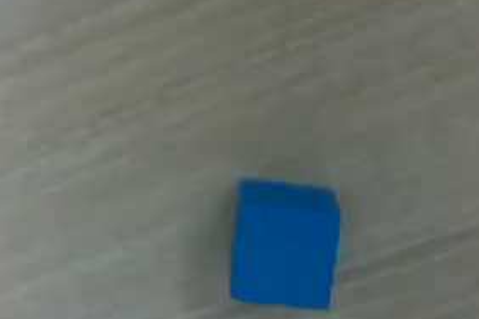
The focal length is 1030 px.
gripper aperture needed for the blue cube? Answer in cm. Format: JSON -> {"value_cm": 2.6}
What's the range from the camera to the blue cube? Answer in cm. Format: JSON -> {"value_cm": 25.6}
